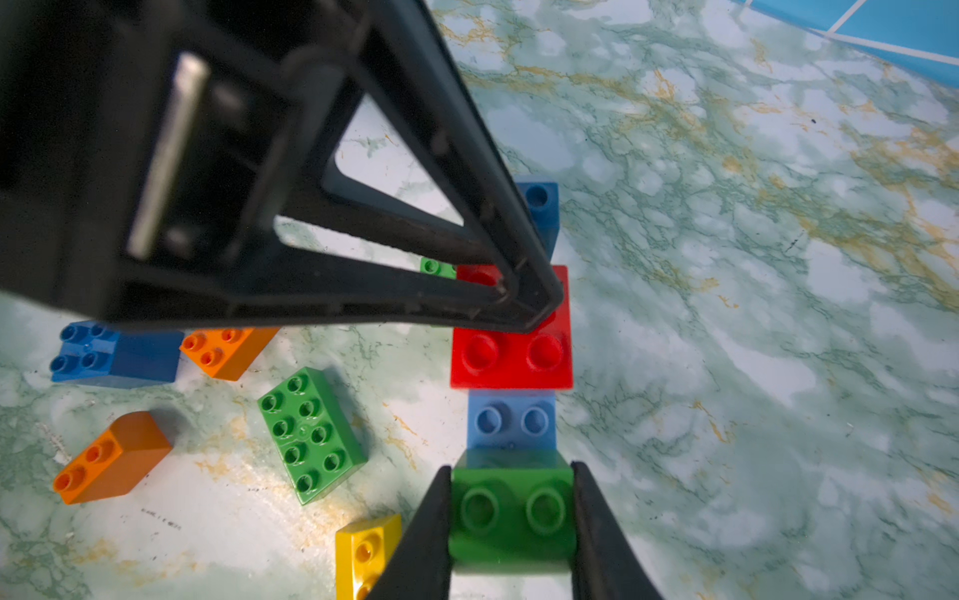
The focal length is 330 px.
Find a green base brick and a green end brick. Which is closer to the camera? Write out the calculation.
Green base brick: at (514, 528), depth ~ 8.2 cm
Green end brick: at (321, 453), depth ~ 18.2 cm
Depths: 8.2 < 18.2
Answer: green base brick
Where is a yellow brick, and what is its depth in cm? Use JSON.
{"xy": [367, 540], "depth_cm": 15.9}
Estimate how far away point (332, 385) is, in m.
0.213
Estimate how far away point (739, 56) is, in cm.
30.4
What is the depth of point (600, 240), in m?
0.244
